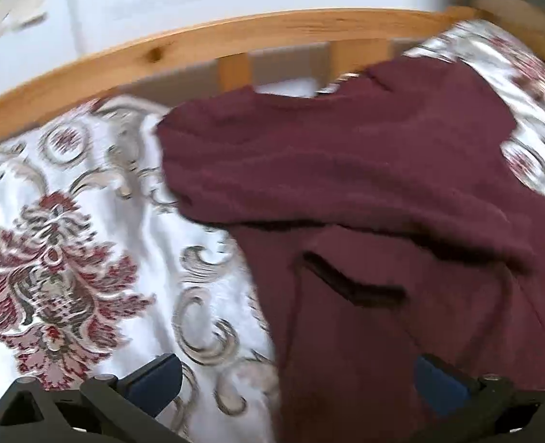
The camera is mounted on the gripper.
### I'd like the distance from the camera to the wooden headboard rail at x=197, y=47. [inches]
Roughly 18.1 in.

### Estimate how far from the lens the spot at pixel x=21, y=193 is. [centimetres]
Close to 29.3 cm.

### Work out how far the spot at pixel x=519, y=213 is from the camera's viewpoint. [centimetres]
It's about 31.5 cm away.

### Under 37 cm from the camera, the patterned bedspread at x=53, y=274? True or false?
True.

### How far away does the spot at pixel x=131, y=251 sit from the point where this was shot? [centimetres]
Roughly 31.6 cm from the viewpoint.

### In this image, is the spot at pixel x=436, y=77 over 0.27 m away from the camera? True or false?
True.

